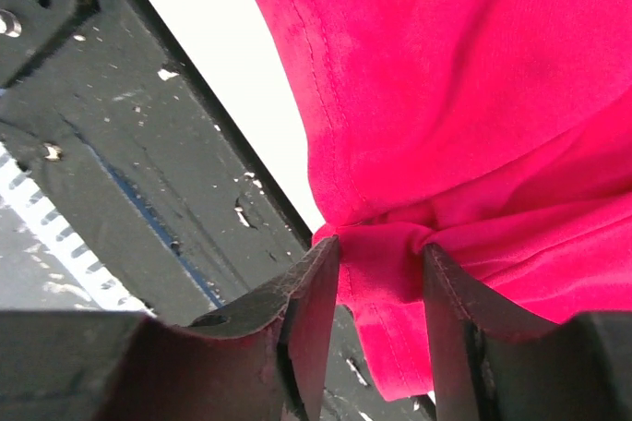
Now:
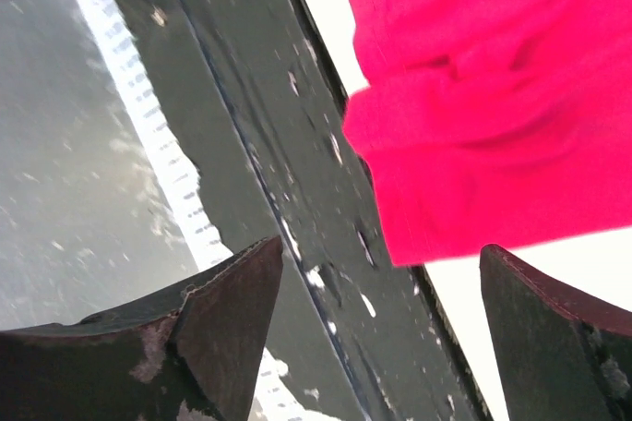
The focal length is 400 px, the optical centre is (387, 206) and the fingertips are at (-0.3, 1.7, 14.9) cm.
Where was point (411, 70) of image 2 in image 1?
[384, 220]
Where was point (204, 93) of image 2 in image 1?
[138, 233]
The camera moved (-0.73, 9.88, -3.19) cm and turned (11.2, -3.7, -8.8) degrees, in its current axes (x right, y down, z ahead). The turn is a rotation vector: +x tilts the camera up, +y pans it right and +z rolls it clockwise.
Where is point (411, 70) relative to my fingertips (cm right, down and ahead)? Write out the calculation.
In image 1: (384, 220)
Lens distortion: small
Without the rotation = (384, 220) rotated by (-11.2, 3.7, 8.8) degrees = (402, 301)
Shift in y = 301 - 70 = 231 px
Pixels from centre = 301 - 206 = 95 px
Depth = (focal length * move down - pixels from centre * move ahead) / shift = (400 * 9.88 - 95 * (-3.19)) / 231 = (3952 - (-303.05)) / 231 = 4255.05 / 231 = 18.4 cm
Right of the camera = (x - centre x) * depth / focal length = (411 - 387) * 18.4 / 400 = 1.1 cm
Down from the camera = (y - centre y) * depth / focal length = (70 - 206) * 18.4 / 400 = -6.3 cm
Offset = (right, down, depth) - fingertips = (1.1, -6.3, 18.4) - (-0.3, 1.7, 14.9) = (1.4, -8.0, 3.5) cm
Between the fingers? no
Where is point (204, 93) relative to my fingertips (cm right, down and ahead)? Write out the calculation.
In image 1: (138, 233)
Lens distortion: small
Without the rotation = (138, 233) rotated by (-11.2, 3.7, 8.8) degrees = (160, 274)
Shift in y = 274 - 93 = 181 px
Pixels from centre = 274 - 206 = 68 px
Depth = (focal length * move down - pixels from centre * move ahead) / shift = (400 * 9.88 - 68 * (-3.19)) / 181 = (3952 - (-216.92)) / 181 = 4168.92 / 181 = 23.0 cm
Right of the camera = (x - centre x) * depth / focal length = (204 - 387) * 23.0 / 400 = -10.5 cm
Down from the camera = (y - centre y) * depth / focal length = (93 - 206) * 23.0 / 400 = -6.5 cm
Offset = (right, down, depth) - fingertips = (-10.5, -6.5, 23.0) - (-0.3, 1.7, 14.9) = (-10.2, -8.2, 8.1) cm
Between the fingers? no
